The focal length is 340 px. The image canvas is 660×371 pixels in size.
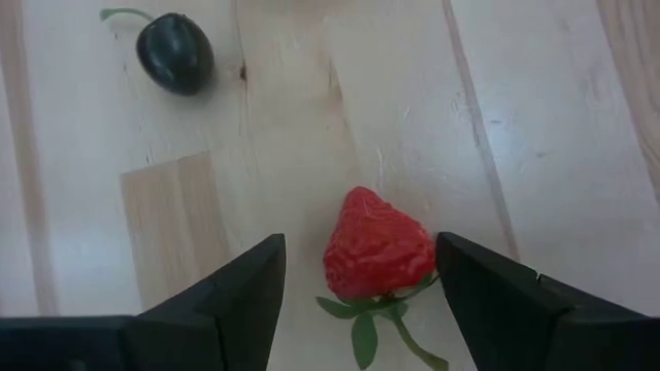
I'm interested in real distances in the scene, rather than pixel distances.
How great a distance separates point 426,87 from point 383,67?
16mm

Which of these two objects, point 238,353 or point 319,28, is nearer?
point 238,353

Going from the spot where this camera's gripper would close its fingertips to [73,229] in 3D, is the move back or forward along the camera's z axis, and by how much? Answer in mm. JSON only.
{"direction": "forward", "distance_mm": 20}

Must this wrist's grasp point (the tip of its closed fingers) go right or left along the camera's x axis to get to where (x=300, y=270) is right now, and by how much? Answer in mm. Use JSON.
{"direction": "left", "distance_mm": 21}

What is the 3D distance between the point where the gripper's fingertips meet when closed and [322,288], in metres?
0.022

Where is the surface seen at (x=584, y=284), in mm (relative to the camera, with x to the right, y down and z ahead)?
(79, 30, 104)

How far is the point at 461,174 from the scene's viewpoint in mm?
111

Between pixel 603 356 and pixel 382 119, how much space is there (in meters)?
0.085

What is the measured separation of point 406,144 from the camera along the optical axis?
0.114 m

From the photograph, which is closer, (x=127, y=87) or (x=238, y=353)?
(x=238, y=353)

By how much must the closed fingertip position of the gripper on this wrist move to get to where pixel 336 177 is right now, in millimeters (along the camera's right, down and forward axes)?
(-9, -22, 7)

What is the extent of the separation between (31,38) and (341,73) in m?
0.128

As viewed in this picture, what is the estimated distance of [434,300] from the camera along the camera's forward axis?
11.0cm

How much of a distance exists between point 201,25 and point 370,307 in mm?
120

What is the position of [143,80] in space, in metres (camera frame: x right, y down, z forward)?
(-0.072, -0.041, 0.128)

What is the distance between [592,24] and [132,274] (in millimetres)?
181

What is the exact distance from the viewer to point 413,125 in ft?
0.373

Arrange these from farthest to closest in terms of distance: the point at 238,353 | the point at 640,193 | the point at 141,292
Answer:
the point at 141,292 > the point at 640,193 > the point at 238,353

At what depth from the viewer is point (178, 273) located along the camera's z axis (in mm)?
122

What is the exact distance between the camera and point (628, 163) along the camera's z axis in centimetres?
10.4

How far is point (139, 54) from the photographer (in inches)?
4.23

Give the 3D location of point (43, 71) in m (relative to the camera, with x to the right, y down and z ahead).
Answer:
(-0.116, -0.047, 0.134)

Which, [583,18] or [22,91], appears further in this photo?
[22,91]

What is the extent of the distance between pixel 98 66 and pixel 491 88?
0.482 feet

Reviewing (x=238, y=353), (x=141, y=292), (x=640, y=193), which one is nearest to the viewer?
(x=238, y=353)

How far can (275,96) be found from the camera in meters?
0.121

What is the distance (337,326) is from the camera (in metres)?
0.114
